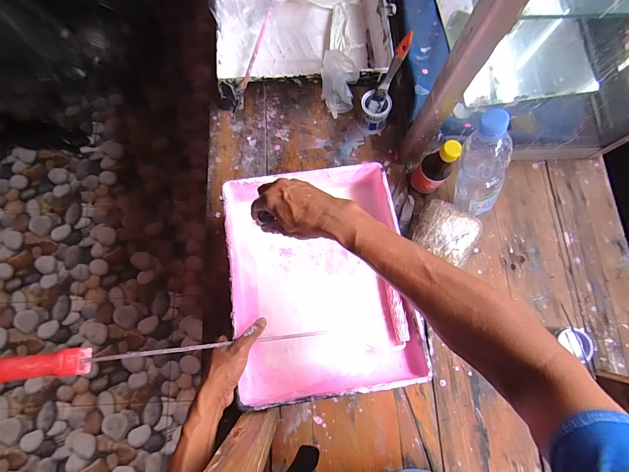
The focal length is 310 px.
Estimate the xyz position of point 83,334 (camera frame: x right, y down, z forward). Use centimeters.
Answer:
(-93.1, 39.6, 123.0)

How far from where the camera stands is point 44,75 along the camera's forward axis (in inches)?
45.02

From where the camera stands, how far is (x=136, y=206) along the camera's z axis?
133.3 centimetres

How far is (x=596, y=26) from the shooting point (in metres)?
0.57

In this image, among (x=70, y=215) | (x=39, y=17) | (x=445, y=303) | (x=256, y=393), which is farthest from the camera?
(x=70, y=215)

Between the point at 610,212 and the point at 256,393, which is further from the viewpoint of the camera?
the point at 610,212

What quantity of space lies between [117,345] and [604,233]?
60.91 inches

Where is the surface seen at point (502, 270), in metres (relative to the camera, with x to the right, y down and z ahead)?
(0.345, 0.063, 0.561)

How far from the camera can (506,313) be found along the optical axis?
0.829 ft

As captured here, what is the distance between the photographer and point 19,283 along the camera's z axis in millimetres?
1295

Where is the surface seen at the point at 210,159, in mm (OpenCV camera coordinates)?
(-210, -154, 616)

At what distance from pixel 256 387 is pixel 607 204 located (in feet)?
2.34

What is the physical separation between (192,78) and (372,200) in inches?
48.29

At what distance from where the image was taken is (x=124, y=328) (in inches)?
48.71

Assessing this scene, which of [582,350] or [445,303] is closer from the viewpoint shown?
[445,303]

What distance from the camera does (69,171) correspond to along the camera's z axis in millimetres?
1398

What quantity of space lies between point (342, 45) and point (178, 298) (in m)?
1.10

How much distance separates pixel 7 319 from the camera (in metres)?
1.26

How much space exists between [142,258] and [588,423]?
1427 mm

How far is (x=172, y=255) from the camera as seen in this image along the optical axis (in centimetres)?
132.0

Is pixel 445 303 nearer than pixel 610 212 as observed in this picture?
Yes

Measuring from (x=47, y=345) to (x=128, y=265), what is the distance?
1.410 feet

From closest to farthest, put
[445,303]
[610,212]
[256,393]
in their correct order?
[445,303] → [256,393] → [610,212]
